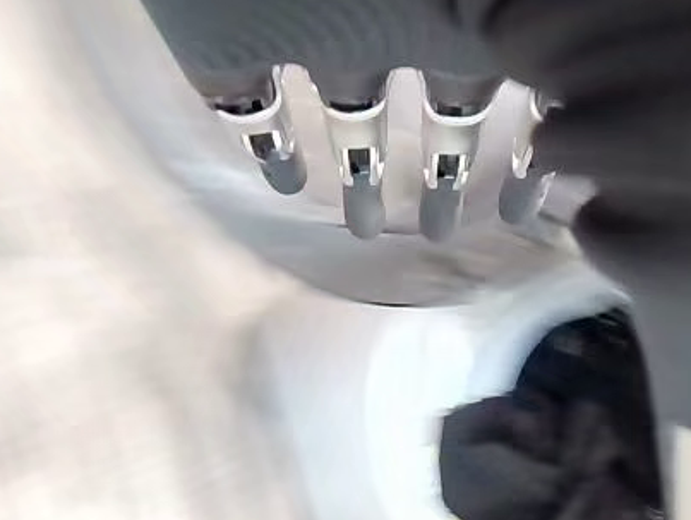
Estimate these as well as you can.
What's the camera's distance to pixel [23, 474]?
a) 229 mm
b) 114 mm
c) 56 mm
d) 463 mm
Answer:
d)
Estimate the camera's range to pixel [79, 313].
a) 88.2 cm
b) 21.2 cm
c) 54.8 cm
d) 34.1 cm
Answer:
c)
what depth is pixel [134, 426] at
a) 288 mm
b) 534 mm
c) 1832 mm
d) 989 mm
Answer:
b)
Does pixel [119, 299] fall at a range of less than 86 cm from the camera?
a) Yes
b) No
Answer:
a)
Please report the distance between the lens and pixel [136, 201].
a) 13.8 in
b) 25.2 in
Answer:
b)
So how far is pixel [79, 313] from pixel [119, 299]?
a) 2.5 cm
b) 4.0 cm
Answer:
b)
